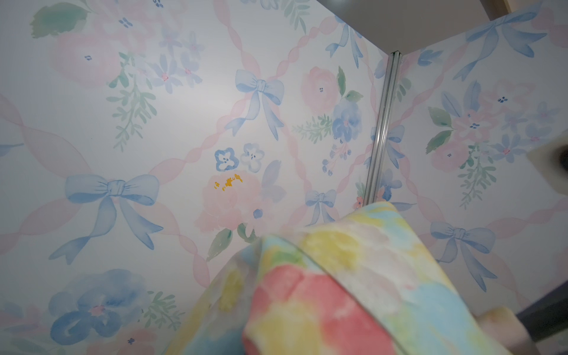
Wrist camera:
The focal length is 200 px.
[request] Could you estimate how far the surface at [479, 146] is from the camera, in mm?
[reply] It's 558 mm away.
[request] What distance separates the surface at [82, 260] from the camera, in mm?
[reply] Roughly 375 mm from the viewpoint.
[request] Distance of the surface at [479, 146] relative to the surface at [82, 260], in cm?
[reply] About 98.1 cm, straight-line.
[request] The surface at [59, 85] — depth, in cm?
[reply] It's roughly 33.4 cm from the lens.
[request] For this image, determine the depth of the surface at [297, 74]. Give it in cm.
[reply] Roughly 58.4 cm.
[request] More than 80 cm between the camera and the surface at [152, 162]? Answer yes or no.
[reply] No
